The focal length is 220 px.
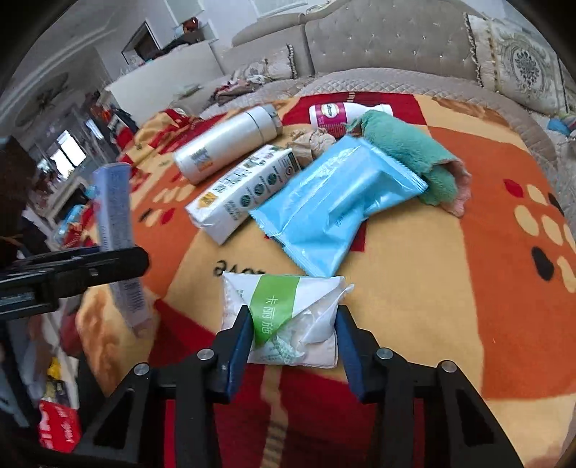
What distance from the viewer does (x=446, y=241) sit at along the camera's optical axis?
139 millimetres

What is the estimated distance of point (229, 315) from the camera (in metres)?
0.12

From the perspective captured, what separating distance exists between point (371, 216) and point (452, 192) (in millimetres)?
73

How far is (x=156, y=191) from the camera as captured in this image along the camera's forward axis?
1.221 ft

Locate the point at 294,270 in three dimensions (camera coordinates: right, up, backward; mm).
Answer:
(4, -11, -169)

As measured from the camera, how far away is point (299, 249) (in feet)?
0.51

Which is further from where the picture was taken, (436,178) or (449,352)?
(436,178)

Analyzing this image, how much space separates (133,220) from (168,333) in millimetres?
281

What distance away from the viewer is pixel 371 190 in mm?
157

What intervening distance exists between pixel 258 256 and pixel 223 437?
0.15 m

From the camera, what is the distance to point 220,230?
0.647 feet

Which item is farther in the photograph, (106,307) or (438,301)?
(106,307)

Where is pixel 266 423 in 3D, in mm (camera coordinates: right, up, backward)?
(-14, -103, -108)

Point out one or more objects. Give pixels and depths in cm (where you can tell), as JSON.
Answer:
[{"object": "crumpled brown paper wad", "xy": [311, 144], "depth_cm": 21.0}, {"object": "white cylindrical flask", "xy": [227, 144], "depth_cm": 28.0}, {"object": "rolled green fleece cloth", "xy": [403, 151], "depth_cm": 14.7}, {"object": "pink label", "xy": [331, 122], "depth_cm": 23.6}, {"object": "light blue plastic pouch", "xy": [335, 202], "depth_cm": 15.6}, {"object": "green band", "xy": [284, 317]}]

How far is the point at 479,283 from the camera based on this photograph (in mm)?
112

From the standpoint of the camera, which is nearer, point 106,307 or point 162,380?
point 162,380

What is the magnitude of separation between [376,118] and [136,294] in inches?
9.79

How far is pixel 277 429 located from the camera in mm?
104
